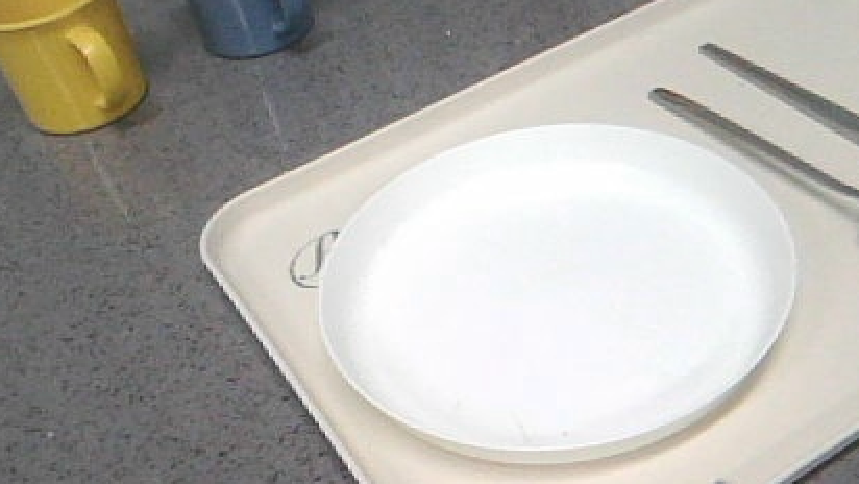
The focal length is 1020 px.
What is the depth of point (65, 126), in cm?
54.7
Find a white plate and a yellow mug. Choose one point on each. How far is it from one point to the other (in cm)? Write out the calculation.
White plate: at (553, 293), depth: about 40.8 cm
Yellow mug: at (46, 15), depth: about 54.7 cm
Gap in the image plane: about 30.3 cm
Depth gap = 54.7 - 40.8 = 13.9 cm
Total distance = sqrt(gap in the image plane^2 + depth gap^2) = sqrt(30.3^2 + 13.9^2) = 33.3 cm
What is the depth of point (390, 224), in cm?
43.9
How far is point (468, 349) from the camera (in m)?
0.393
